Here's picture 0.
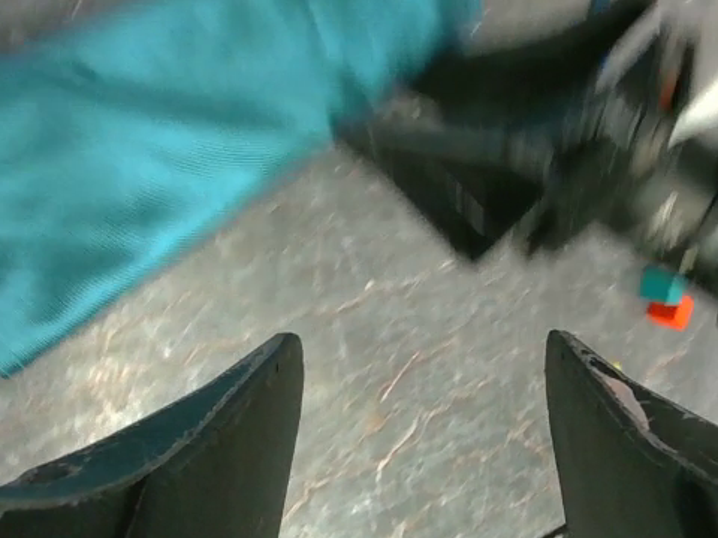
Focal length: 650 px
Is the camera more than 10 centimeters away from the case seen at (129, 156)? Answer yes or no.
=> yes
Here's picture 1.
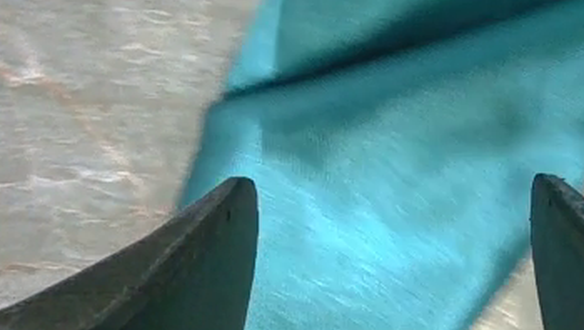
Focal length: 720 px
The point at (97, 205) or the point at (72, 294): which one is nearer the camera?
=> the point at (72, 294)
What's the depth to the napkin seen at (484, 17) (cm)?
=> about 15.1 centimeters
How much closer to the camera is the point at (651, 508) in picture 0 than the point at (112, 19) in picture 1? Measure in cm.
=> 10.3 centimeters
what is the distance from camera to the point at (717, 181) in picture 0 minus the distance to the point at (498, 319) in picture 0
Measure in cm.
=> about -17.9 centimeters
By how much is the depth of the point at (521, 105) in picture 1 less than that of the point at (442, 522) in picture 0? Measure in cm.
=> 24.1 centimeters
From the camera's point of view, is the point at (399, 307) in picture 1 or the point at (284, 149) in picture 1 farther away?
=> the point at (399, 307) in picture 1
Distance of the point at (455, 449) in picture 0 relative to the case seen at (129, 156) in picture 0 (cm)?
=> about 26.2 centimeters
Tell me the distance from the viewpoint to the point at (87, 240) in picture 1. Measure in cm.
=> about 23.3 centimeters
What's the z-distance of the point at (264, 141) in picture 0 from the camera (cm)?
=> about 26.0 centimeters
